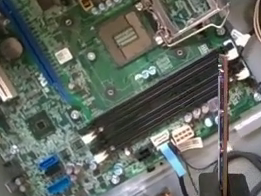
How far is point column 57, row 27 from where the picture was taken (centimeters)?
~37.4 cm
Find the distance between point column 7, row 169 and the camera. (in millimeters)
~390 mm
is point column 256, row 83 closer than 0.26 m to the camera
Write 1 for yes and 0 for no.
0
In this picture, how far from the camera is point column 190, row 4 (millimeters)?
~359 mm
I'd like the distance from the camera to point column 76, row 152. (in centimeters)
~38.9 cm
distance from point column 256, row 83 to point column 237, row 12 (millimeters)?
~71 mm
